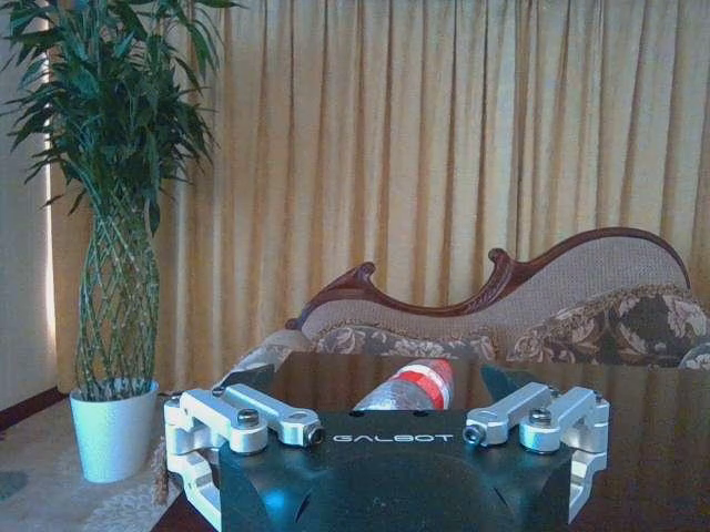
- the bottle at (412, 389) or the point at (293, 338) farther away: The point at (293, 338)
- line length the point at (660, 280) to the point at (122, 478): 231 centimeters
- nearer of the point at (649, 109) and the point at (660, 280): The point at (660, 280)
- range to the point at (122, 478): 174 centimeters
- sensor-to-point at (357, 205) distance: 238 centimeters
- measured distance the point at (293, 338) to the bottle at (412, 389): 139 centimeters
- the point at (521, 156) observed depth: 233 centimeters
